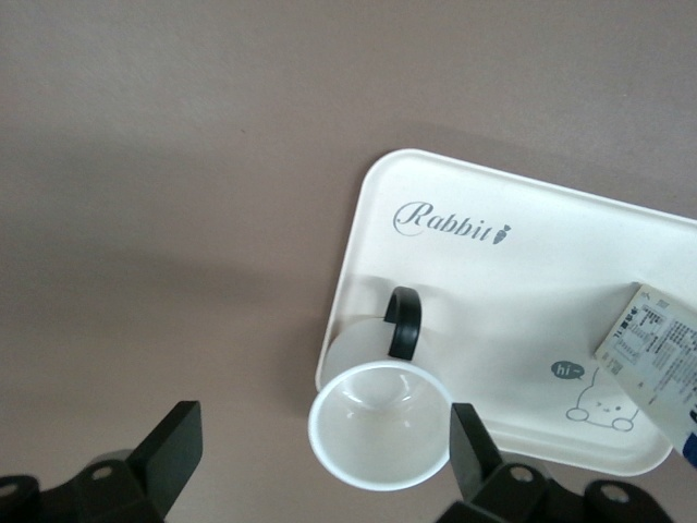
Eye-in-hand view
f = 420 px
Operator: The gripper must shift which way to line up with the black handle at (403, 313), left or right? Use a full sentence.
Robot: To bring the tool in line with the black handle at (403, 313), nudge it right.
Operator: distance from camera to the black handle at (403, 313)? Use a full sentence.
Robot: The photo places the black handle at (403, 313) at a depth of 26.6 cm.
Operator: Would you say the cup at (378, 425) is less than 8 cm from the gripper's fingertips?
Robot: no
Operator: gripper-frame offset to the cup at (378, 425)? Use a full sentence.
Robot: In the end effector's own frame, reaching the cup at (378, 425) takes a move of 3.1 cm right, 8.1 cm down and 16.9 cm forward.
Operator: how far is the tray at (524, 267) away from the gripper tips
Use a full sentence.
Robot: Measured at the fingertips, my distance to the tray at (524, 267) is 22.6 cm.
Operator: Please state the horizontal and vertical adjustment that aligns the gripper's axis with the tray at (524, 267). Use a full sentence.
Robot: To line the gripper up with the tray at (524, 267) in its own frame, it should move 14.4 cm right and 4.7 cm up.
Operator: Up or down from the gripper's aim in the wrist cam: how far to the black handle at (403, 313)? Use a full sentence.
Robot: According to the wrist camera, the black handle at (403, 313) sits relative to the claw's center line at 2.3 cm up.
